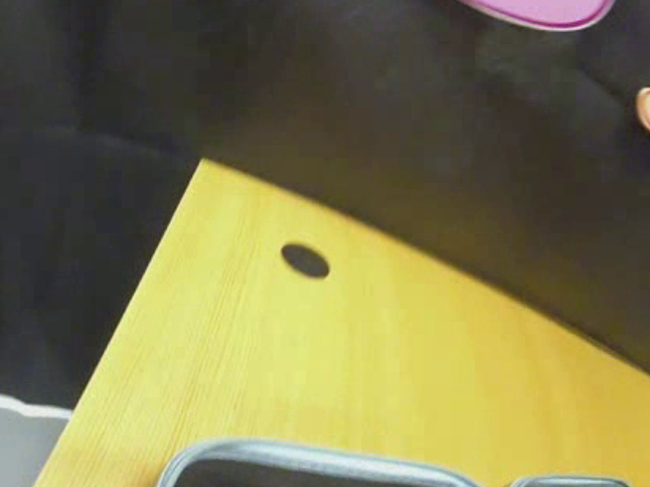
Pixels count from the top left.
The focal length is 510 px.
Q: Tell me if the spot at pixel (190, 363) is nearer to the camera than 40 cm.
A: yes
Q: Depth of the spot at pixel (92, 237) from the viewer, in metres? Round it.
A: The camera is separated from the spot at pixel (92, 237) by 0.63 m.
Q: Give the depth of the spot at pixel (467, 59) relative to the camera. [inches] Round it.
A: Seen from the camera, the spot at pixel (467, 59) lies at a depth of 20 in.
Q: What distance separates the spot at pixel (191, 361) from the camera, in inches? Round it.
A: The camera is separated from the spot at pixel (191, 361) by 13 in.
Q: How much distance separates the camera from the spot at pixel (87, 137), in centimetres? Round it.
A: The camera is separated from the spot at pixel (87, 137) by 54 cm.
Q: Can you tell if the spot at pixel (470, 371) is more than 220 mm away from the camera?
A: yes
